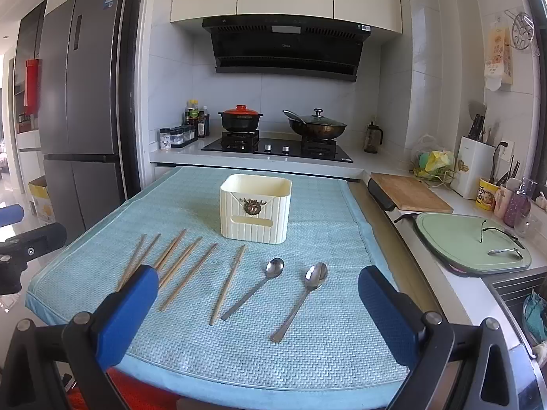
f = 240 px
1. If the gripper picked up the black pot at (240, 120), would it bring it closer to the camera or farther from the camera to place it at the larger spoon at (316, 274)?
Closer.
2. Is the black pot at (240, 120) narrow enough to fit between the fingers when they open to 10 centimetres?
Nope.
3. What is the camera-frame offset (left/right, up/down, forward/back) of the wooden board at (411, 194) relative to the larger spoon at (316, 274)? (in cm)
39.1 centimetres right, 15.4 centimetres up and 24.4 centimetres forward.
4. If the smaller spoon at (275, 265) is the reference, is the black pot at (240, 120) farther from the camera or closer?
Farther.
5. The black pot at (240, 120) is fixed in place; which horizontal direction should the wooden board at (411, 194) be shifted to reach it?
Left.
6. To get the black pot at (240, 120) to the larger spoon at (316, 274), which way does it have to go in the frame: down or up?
Down.
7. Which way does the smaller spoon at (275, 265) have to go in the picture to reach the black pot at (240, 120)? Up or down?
Up.
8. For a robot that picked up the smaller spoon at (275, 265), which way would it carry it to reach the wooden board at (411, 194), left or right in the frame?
Right.
